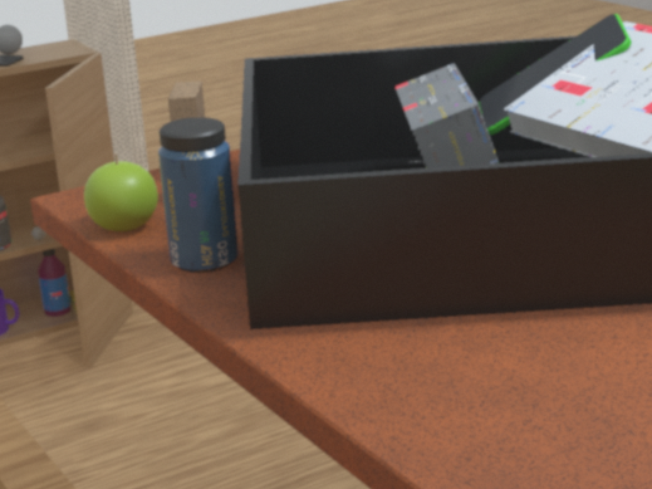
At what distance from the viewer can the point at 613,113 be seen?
1.089 meters

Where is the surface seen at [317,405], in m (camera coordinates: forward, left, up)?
(0.856, 0.006, -0.111)

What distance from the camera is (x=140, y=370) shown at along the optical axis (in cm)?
273.8

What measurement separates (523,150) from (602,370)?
0.494m

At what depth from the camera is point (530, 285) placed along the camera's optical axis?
969mm

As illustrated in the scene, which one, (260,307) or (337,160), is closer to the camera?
(260,307)

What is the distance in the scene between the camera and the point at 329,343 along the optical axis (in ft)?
3.092

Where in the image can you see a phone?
(599,37)

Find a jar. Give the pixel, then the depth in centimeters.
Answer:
[197, 194], 104.8 centimeters

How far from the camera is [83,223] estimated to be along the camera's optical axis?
47.73 inches

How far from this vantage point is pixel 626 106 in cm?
109.2

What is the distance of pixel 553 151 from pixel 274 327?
0.483 meters

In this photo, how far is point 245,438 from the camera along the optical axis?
8.030ft

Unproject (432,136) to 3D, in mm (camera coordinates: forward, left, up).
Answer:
(1126, -96, 97)

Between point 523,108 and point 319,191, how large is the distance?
0.297 metres

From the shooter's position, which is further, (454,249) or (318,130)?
(318,130)

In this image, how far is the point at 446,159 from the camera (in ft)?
3.723

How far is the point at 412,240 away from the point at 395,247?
0.046 feet

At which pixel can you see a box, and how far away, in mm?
(446,120), 1121 mm
